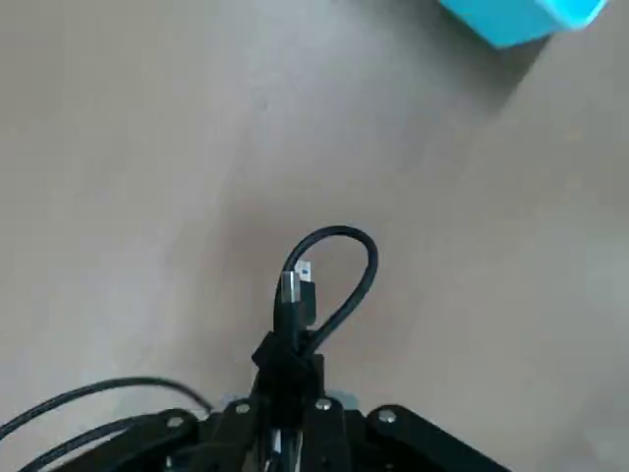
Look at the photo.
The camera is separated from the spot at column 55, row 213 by 37cm.
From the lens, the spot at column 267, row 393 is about 12cm away.
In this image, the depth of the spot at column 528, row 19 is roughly 27cm.
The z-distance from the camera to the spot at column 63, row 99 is 35cm.
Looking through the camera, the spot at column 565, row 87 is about 38cm away.
